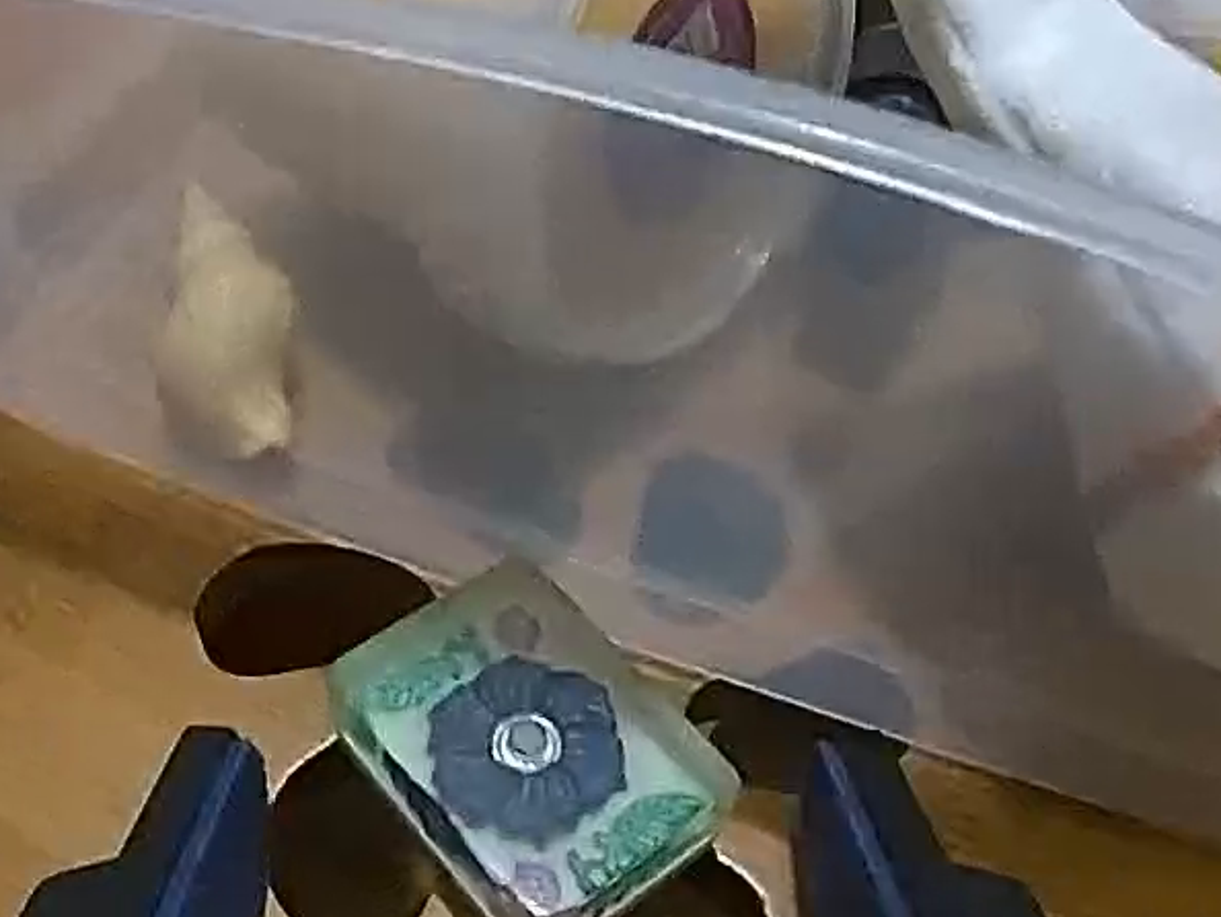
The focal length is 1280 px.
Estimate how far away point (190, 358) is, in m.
0.13
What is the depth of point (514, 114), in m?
0.09
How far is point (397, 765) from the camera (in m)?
0.12
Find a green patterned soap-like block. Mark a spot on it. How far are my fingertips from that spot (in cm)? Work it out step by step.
Where the fingertips would meet: at (537, 801), depth ~ 12.9 cm
Green patterned soap-like block: at (510, 732), depth ~ 11.9 cm
Forward = object depth - fingertip depth = 11.9 - 12.9 = -1.0 cm
Right of the fingertips ~ -0.3 cm
Down from the fingertips ~ -1.0 cm
Distance = sqrt(forward**2 + right**2 + down**2) = sqrt((-1.0)**2 + (-0.3)**2 + (-1.0)**2) = 1.4 cm
